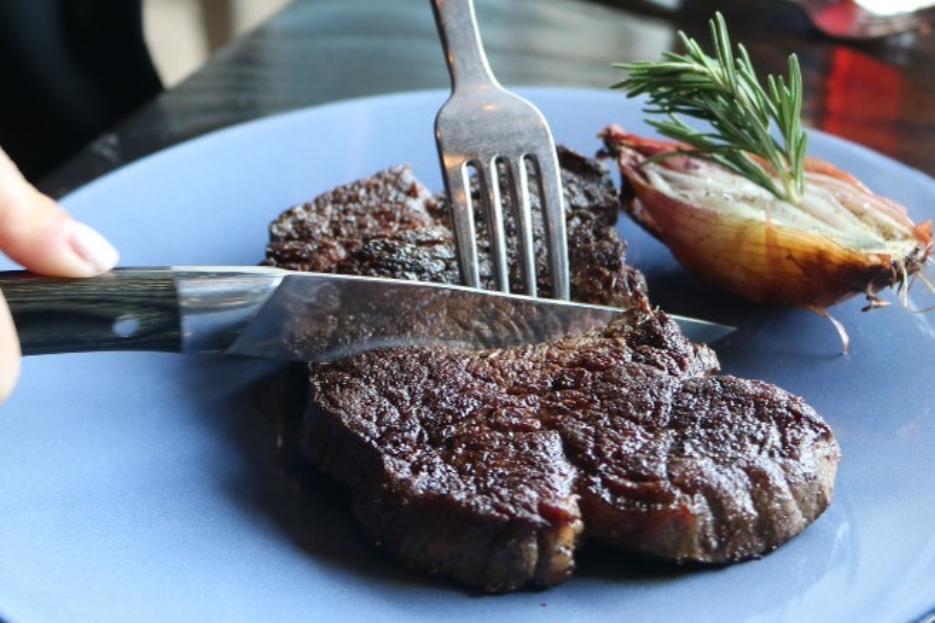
Input: The rosemary sprig at (727,108) less wide than 2 cm?
A: No B: Yes
Output: A: No
Input: I need the actual distance from the knife at (281,312) to the rosemary sprig at (727,108), not the on-screen one.
A: 21 cm B: 39 cm C: 7 cm D: 12 cm
Output: D: 12 cm
